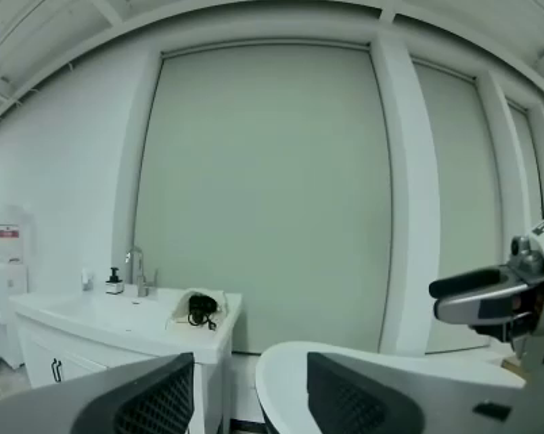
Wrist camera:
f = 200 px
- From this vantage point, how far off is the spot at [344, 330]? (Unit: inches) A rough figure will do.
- 40 inches
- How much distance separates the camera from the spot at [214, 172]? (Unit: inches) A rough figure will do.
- 47 inches
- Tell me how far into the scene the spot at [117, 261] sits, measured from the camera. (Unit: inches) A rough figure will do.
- 39 inches
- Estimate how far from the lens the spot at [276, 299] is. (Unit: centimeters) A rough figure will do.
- 106 centimeters
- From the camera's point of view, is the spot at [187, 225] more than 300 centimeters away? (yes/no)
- No
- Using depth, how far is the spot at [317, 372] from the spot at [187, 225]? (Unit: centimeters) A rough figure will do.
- 118 centimeters
